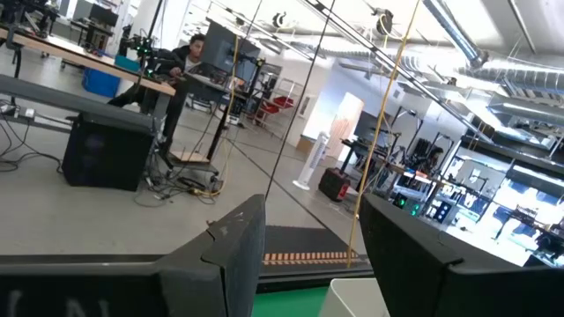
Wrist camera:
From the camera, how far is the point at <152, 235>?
1.82 meters.

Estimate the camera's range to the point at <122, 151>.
2.03 meters.

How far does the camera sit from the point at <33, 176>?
1.85 meters.

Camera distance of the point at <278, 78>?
5.33 meters.

